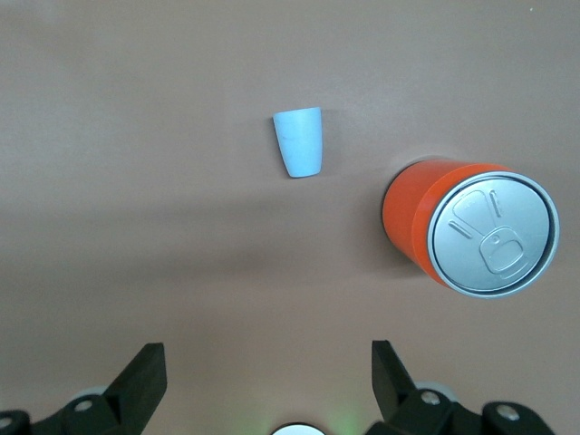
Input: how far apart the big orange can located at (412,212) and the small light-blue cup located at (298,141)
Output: 20 centimetres
